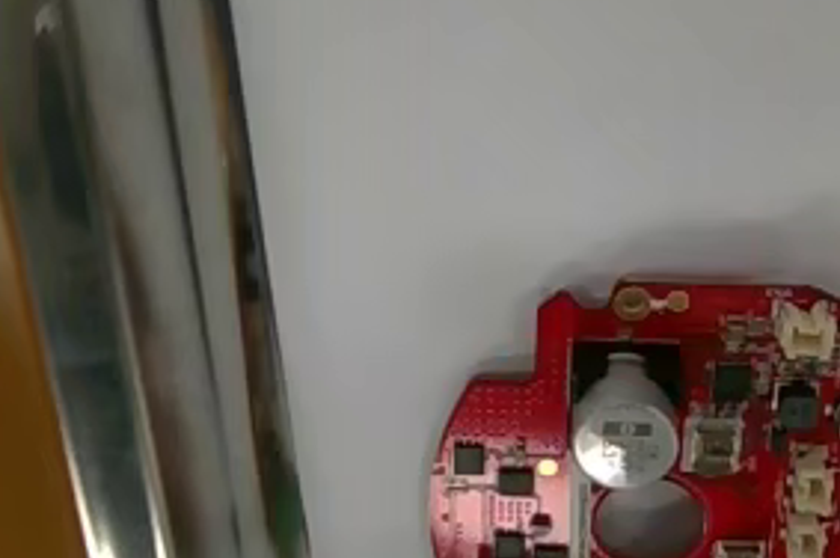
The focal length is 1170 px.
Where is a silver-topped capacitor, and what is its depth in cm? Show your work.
Position in the image: (624, 422)
Edges: (626, 354), (626, 488)
Span in the image = 488 - 354 = 134 px
True span ≈ 2.0 cm
Depth = focal length · true span / span in the image = 1170 · 2.0 / 134 = 17.5 cm
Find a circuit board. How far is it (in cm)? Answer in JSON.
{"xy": [779, 503], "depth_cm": 19.4}
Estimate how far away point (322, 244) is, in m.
0.177
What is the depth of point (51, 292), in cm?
14.6
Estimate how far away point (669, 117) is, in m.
0.178
